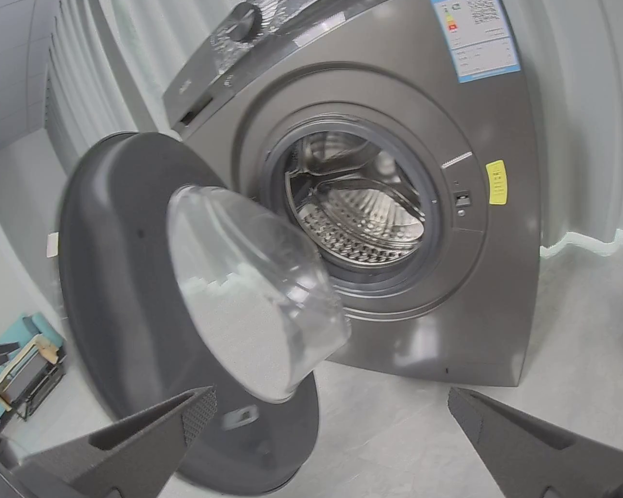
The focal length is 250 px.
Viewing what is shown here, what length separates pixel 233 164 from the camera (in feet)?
1.502

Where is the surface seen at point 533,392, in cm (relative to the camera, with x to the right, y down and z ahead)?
(48.2, 30.7, 37.3)

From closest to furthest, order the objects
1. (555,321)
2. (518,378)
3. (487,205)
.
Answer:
(487,205) < (518,378) < (555,321)

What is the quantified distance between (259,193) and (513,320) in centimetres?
49.0

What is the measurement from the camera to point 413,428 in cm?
45.0

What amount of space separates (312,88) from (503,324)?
0.465 meters

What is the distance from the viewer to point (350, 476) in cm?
41.1

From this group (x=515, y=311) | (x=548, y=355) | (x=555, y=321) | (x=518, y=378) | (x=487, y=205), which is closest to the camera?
(x=487, y=205)

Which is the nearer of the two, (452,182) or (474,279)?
(452,182)

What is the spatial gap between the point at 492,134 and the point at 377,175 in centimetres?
40.9

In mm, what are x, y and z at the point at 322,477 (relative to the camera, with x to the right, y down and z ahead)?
(17, 508, 430)

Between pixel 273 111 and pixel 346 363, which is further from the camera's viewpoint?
pixel 346 363

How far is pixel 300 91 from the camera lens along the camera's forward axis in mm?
321

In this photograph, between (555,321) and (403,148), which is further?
(555,321)

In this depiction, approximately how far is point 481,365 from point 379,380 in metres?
0.279

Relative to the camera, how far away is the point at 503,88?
19.4 cm

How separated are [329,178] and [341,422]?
2.168 ft

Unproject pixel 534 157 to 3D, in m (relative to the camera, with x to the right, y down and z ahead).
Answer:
(0.246, -0.107, 0.211)

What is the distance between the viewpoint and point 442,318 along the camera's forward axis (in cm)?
39.6

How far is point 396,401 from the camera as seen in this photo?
0.531m

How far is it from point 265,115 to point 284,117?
3.5 cm

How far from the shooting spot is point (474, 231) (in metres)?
0.298

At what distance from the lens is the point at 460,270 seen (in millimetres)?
338
